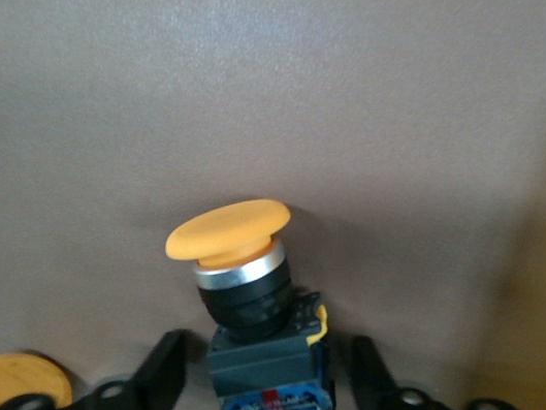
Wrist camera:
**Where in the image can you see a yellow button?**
(245,300)

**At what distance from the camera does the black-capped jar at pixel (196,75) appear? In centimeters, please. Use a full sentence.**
I don't see the black-capped jar anywhere in the frame.

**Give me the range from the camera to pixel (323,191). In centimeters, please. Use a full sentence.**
The picture puts pixel (323,191) at a depth of 13.8 centimetres.

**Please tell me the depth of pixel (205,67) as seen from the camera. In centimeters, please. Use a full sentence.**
The distance from the camera to pixel (205,67) is 13.5 centimetres.

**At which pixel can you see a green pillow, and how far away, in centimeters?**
I don't see the green pillow anywhere in the frame.

